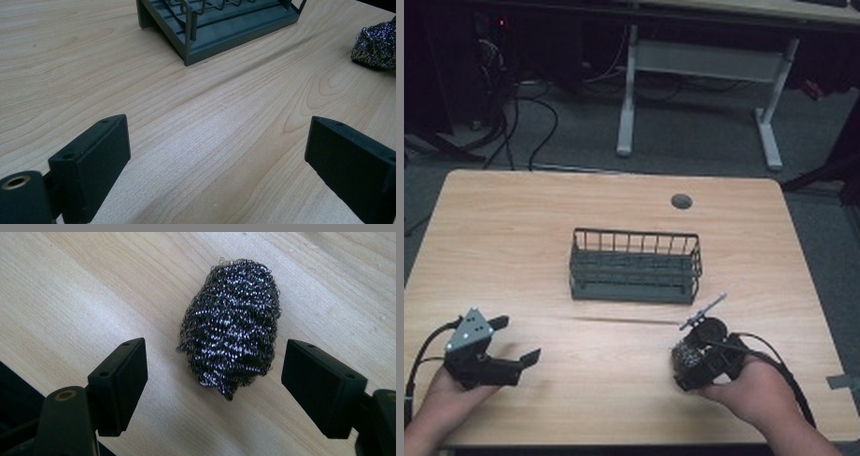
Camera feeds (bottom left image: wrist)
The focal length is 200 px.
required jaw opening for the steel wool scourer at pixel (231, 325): 5 cm
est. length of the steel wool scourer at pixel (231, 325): 7 cm
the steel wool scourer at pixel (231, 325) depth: 9 cm
